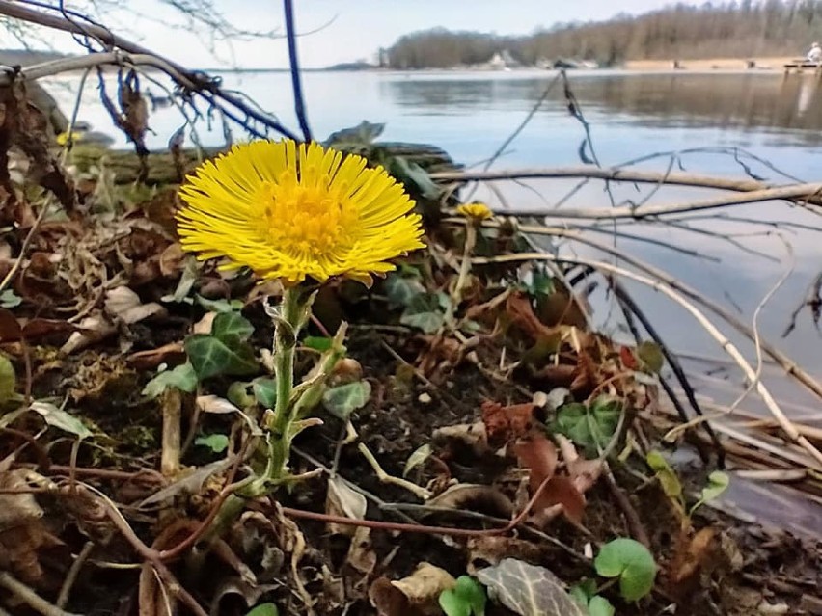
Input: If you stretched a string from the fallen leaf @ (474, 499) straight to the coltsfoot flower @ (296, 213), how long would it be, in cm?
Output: 7.2
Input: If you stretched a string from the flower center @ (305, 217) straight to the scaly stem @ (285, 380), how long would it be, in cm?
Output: 2.4
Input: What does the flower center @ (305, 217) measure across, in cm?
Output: 1.2
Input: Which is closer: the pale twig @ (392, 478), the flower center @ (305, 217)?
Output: flower center
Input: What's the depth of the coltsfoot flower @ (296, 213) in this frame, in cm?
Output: 15.4
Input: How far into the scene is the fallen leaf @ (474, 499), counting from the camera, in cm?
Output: 20.6
